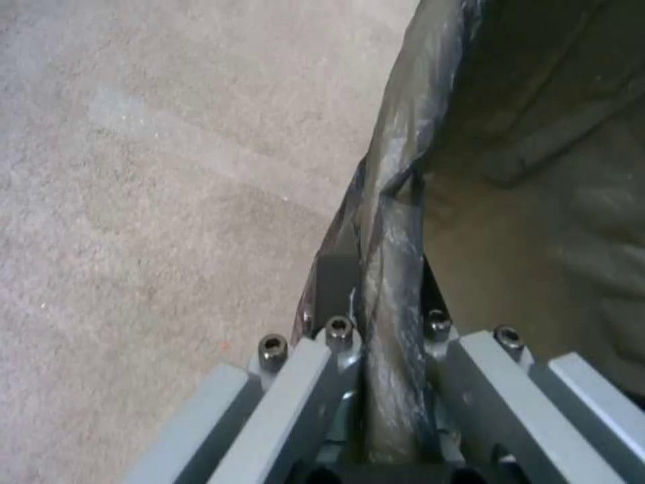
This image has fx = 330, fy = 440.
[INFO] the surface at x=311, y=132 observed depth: 50.4 cm
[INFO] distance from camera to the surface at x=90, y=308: 33.0 cm
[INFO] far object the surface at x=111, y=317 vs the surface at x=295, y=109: The surface at x=295, y=109
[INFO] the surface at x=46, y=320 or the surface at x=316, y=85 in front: The surface at x=46, y=320
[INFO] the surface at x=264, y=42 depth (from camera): 54.4 cm
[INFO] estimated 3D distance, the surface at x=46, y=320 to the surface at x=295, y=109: 36.6 cm
